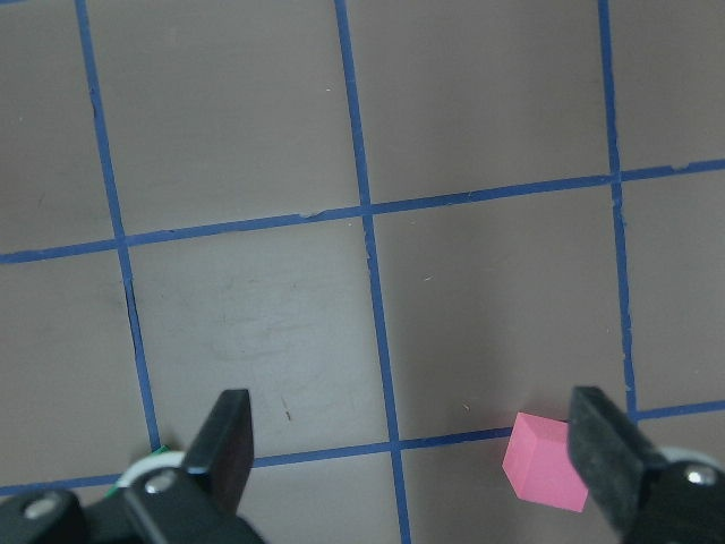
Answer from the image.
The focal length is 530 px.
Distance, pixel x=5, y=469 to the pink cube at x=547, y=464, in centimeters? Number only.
53.2

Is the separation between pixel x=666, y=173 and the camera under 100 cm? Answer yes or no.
yes

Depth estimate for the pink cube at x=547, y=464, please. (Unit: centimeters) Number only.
46.7

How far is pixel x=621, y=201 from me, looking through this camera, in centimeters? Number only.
50.4

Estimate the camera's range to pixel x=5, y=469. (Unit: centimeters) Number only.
53.3

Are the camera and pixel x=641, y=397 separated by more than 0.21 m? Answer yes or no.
yes

